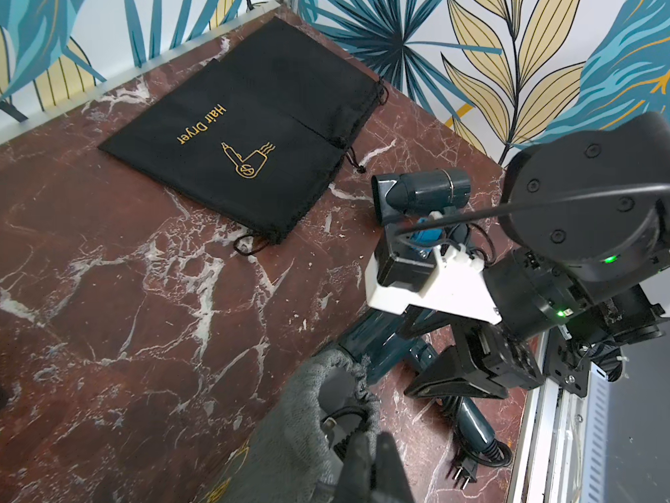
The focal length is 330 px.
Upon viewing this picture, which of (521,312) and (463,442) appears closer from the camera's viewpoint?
(521,312)

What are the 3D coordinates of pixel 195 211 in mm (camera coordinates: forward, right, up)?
(446, -174, 47)

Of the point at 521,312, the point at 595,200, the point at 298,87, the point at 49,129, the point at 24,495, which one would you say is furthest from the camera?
the point at 298,87

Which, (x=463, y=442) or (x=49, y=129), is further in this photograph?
(x=49, y=129)

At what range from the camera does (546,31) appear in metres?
0.531

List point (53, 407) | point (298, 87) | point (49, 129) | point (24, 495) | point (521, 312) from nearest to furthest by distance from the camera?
point (521, 312), point (24, 495), point (53, 407), point (49, 129), point (298, 87)

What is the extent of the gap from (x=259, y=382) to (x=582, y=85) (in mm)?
683

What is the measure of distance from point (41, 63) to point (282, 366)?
45.3cm

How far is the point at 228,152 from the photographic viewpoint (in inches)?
19.48

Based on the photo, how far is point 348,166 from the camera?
0.549 m

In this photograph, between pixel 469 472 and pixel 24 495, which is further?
pixel 469 472

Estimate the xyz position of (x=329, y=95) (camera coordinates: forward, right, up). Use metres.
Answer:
(0.583, -0.007, 0.252)

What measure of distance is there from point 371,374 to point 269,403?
114mm

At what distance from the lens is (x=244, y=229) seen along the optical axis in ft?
1.478

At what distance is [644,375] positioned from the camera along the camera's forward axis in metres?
0.497

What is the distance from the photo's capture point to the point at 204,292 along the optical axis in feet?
1.316

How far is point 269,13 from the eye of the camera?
0.692 metres

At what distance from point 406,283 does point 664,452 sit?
573 millimetres

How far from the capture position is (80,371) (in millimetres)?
342

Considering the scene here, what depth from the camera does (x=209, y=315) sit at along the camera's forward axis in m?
0.391

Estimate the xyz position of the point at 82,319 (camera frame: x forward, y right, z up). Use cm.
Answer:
(36.2, -24.9, -6.4)

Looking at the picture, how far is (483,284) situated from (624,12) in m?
0.542

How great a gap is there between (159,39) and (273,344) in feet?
1.616
